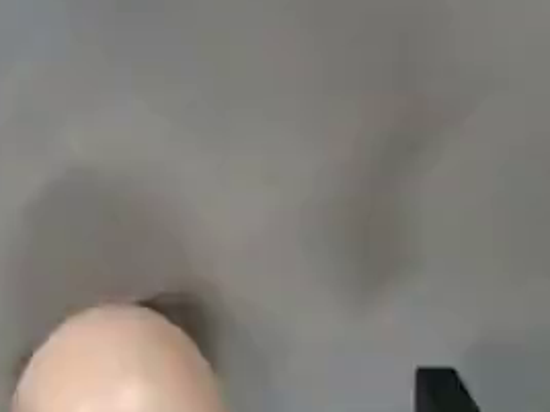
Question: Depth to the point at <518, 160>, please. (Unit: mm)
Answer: 171mm from the camera.

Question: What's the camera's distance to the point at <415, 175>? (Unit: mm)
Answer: Estimated at 170mm.

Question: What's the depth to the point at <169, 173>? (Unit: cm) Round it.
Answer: Depth: 17cm.

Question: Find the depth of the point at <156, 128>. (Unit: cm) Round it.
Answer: Its depth is about 16cm.

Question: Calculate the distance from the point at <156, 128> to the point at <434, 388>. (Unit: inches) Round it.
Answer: Estimated: 3in.

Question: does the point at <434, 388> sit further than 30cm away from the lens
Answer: No.

